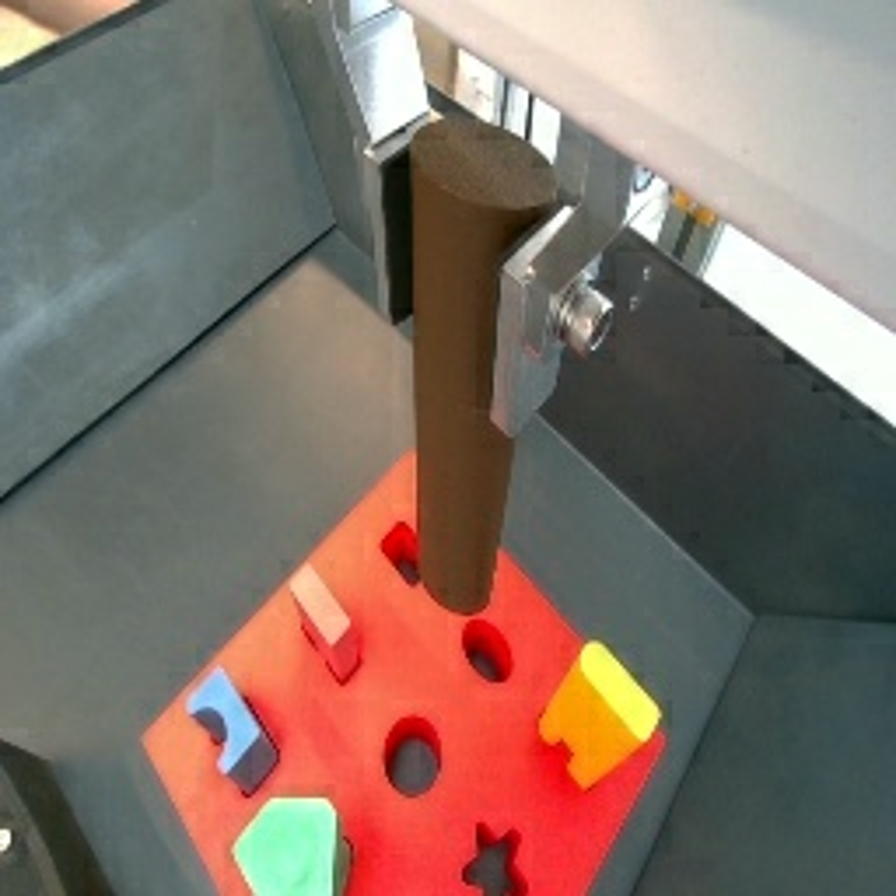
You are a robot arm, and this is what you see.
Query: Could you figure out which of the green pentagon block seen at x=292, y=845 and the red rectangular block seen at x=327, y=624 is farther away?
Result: The red rectangular block.
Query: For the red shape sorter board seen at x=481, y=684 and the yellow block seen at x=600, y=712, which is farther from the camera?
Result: The red shape sorter board.
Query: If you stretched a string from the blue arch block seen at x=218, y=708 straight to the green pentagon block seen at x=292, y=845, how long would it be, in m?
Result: About 0.092 m.
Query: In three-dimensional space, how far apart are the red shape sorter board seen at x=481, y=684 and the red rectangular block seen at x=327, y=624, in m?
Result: About 0.106 m.
